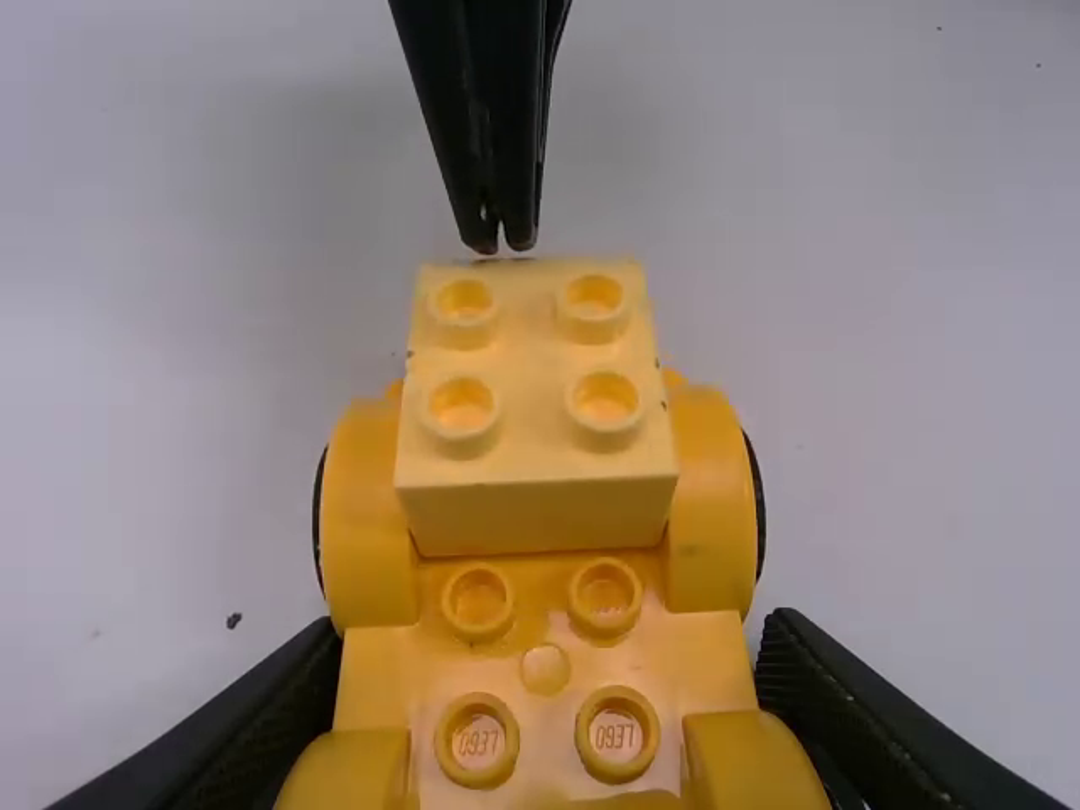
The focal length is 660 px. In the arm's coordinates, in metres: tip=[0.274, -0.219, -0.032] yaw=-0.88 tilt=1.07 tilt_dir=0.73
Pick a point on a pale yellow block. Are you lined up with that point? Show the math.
Pale yellow block: pixel (537, 388)
Spot straight below the gripper: (557, 650)
Gap right in the image ≈ -0.001 m
Gap up in the image ≈ 0.021 m
Image right, in the arm's axes = (cos(yaw), sin(yaw)) = (cos(-0.88), sin(-0.88)) = (0.637, -0.771)
Image up, in the arm's axes = (-sin(yaw), cos(yaw)) = (0.771, 0.637)
Move = gap right × image right + gap up × image up = -0.001 × (0.637, -0.771) + 0.021 × (0.771, 0.637) = (0.016, 0.014) m
Target = tip + move = (0.274, -0.219) + (0.016, 0.014) = (0.290, -0.205) m
Length of the move = √(0.016² + 0.014²) = 0.021 m
Lined up (within 0.02 m)? 0.021 ≥ 0.02, so no
